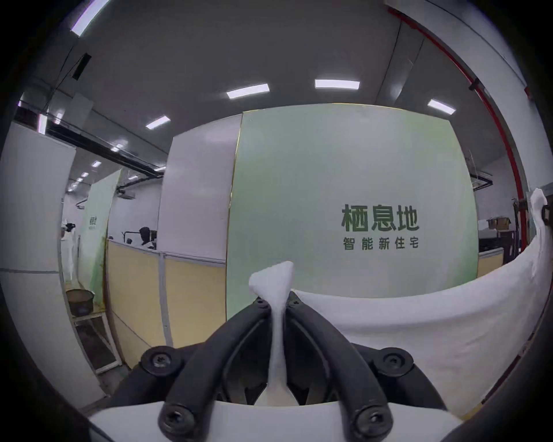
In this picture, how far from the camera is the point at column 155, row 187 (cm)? ~540.5 cm
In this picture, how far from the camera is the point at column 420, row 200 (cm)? ~47.0 cm
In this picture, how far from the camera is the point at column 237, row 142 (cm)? ~68.3 cm
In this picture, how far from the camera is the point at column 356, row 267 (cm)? ~49.9 cm
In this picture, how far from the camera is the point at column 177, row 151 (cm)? ~79.9 cm
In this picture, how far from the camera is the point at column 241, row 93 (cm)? ~347.7 cm
